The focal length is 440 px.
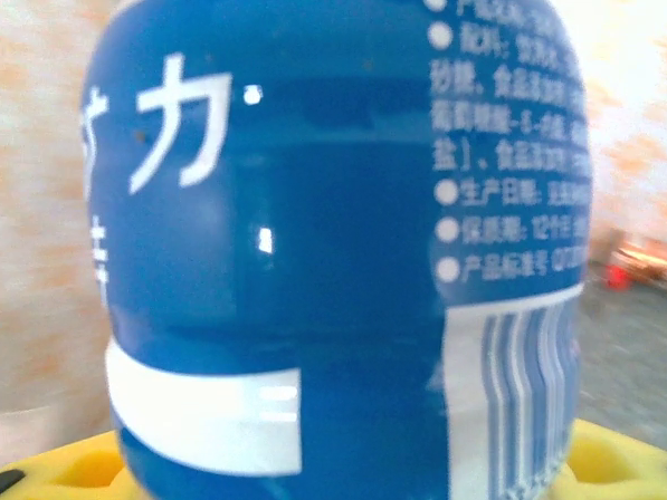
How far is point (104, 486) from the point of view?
64 mm

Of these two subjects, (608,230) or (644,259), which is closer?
(644,259)

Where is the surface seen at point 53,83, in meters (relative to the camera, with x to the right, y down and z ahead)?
(-0.275, -0.164, 0.432)

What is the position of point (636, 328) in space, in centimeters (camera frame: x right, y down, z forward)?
(36.5, 9.5, 52.0)

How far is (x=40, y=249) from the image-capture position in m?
0.438

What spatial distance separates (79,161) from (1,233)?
0.114 metres

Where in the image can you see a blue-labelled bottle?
(320, 246)

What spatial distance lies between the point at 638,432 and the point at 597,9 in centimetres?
41.9

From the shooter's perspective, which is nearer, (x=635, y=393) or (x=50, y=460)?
(x=50, y=460)

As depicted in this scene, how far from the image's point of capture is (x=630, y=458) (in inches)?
2.41

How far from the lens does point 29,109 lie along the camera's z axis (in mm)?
410

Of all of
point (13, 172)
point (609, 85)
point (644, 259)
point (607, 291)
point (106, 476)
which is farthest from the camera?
point (607, 291)

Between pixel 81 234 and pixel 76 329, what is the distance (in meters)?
0.107

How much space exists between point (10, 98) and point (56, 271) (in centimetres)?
17.1

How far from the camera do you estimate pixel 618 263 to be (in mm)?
538

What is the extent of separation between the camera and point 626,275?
0.529 m

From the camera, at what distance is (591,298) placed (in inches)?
21.91

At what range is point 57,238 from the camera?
455mm
